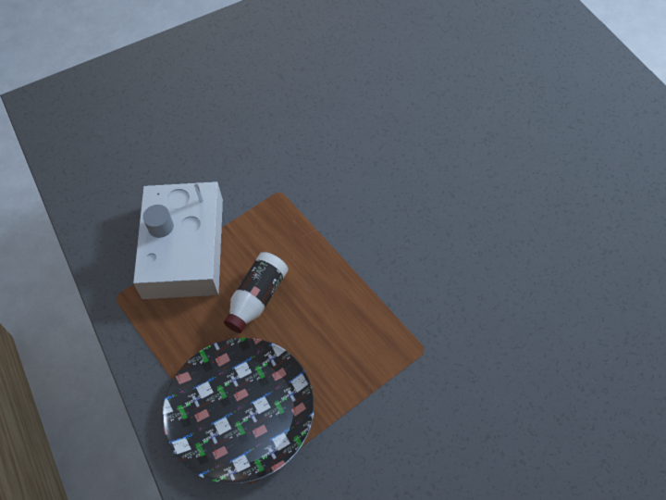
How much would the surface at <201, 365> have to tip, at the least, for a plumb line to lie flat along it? 66 degrees
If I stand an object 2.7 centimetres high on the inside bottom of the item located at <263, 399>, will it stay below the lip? no
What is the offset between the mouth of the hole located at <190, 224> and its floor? 0.4 centimetres
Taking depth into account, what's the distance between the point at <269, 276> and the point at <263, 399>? 17.8 centimetres
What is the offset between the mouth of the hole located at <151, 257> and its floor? 0.4 centimetres
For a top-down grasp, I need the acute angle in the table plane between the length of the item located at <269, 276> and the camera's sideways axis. 62 degrees
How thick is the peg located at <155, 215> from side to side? 3.9 centimetres
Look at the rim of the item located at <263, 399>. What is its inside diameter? 20.7 centimetres
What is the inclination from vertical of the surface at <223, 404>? 90 degrees
